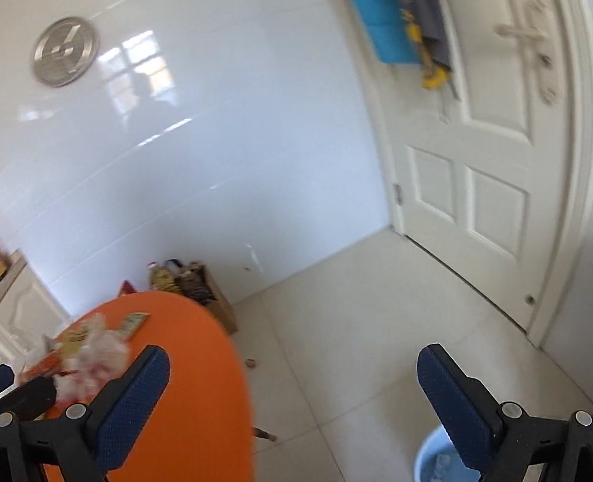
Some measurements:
| depth at point (83, 191) | 991 mm |
| depth reading for point (328, 307) | 1294 mm |
| foreground pick, point (375, 175) vs point (147, 220) | point (147, 220) |
| range to point (366, 331) | 1121 mm |
| point (241, 91) distance to camera | 1077 mm |
| 3D distance between point (147, 220) and point (366, 331) | 1010 mm |
| point-to-point distance point (241, 91)–point (375, 175) | 771 mm |
